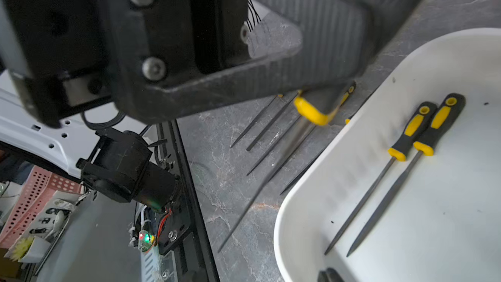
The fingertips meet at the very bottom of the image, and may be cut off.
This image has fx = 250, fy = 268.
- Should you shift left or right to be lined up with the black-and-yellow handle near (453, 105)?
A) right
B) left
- A) right
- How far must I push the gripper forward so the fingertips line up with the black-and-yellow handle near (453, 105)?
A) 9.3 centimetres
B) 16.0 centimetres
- B) 16.0 centimetres
